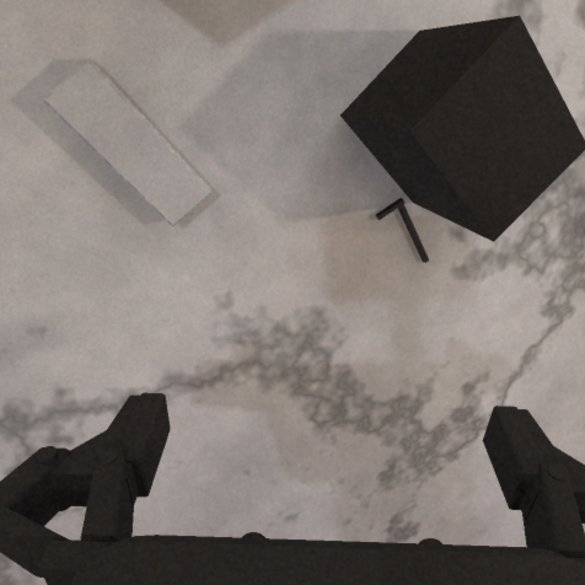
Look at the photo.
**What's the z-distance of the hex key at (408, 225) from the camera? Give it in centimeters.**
24.8 cm

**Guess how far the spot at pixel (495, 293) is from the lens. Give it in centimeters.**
29.0 cm

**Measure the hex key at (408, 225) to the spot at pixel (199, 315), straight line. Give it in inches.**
4.7 in

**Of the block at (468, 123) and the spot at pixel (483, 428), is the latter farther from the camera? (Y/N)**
Y

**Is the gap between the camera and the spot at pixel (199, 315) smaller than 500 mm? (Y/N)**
Y

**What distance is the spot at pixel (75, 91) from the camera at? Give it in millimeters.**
174 mm

